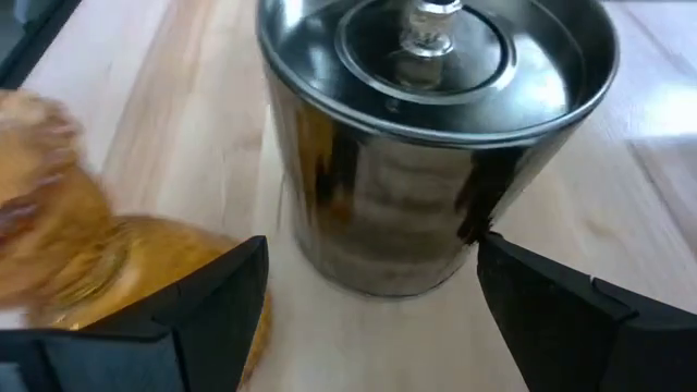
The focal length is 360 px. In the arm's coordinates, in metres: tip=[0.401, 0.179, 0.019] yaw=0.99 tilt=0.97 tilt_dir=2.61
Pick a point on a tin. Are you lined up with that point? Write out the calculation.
Tin: at (435, 142)
Spot straight below the gripper: (381, 254)
Error right in the picture: about 0.008 m
Error up in the picture: about -0.005 m (measured in the arm's xy plane; from this camera angle, the point appears above the landing spot)
Picture right, in the arm's axes = (cos(yaw), sin(yaw)) = (cos(0.99), sin(0.99)) = (0.549, 0.836)
Picture up, in the arm's axes = (-sin(yaw), cos(yaw)) = (-0.836, 0.549)
Move = error right * picture right + error up * picture up = 0.008 * (0.549, 0.836) + (-0.005) * (-0.836, 0.549) = (0.009, 0.004) m
Goal = tip + move = (0.401, 0.179) + (0.009, 0.004) = (0.410, 0.183) m
Length of the move = sqrt(0.009^2 + 0.004^2) = 0.010 m
Lined up (within 0.02 m)? 0.010 < 0.02, so yes
